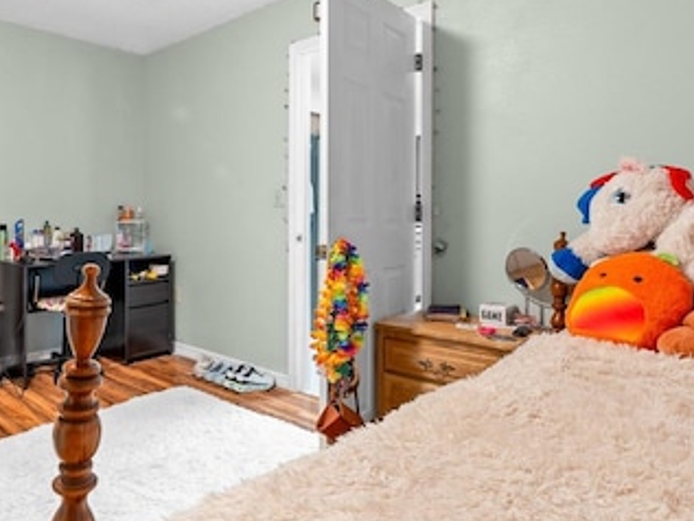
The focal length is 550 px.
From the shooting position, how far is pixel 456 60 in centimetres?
270

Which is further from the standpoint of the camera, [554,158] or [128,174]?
[128,174]

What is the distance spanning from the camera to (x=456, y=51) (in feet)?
8.85

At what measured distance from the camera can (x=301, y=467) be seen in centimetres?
95

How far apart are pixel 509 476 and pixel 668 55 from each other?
1961mm

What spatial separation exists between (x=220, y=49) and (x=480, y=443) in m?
3.58

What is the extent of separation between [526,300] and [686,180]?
34.2 inches

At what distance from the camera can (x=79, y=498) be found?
2.61ft

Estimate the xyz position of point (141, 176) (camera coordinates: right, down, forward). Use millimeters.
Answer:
(-1782, -733, 4548)

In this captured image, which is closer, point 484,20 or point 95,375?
point 95,375

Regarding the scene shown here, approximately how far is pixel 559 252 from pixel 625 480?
1259 mm

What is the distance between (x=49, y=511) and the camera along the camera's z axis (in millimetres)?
2053

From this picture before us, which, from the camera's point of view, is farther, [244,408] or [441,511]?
[244,408]

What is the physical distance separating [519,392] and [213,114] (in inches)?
130

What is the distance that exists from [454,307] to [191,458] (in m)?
1.41

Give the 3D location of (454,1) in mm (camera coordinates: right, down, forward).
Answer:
(516, -1287, 2675)

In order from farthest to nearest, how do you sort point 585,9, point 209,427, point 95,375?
point 209,427
point 585,9
point 95,375

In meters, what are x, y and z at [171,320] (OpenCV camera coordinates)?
(-1.41, 0.47, 4.32)

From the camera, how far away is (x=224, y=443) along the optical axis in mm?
2703

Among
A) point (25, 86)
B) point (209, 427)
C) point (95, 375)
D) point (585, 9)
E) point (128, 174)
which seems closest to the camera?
point (95, 375)

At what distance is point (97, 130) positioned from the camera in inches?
165

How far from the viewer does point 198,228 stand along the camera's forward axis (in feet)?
13.7

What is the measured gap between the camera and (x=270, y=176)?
3.62 meters
